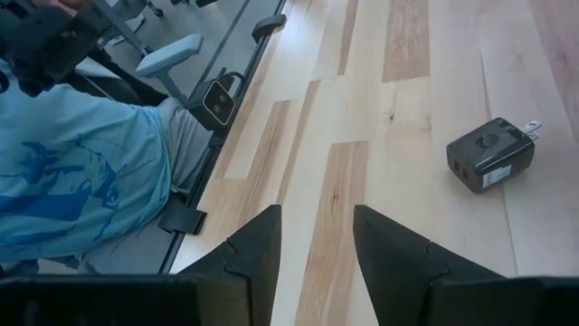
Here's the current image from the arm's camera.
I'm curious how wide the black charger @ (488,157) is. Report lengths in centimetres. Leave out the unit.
3.7
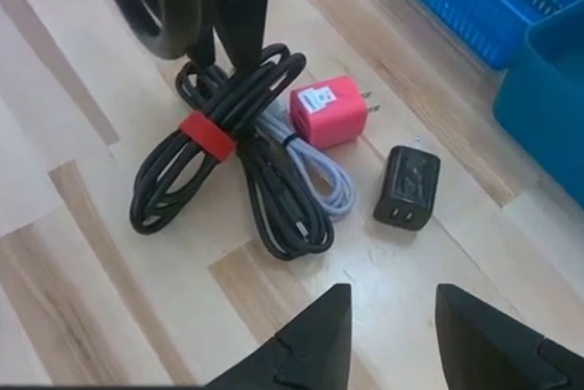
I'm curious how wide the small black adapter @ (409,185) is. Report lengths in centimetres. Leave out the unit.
3.0
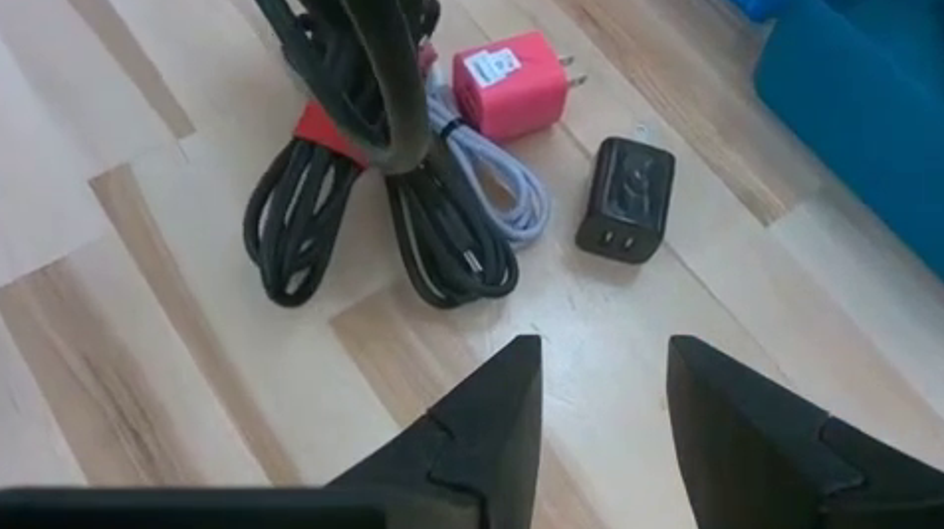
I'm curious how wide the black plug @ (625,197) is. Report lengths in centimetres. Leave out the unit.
3.1
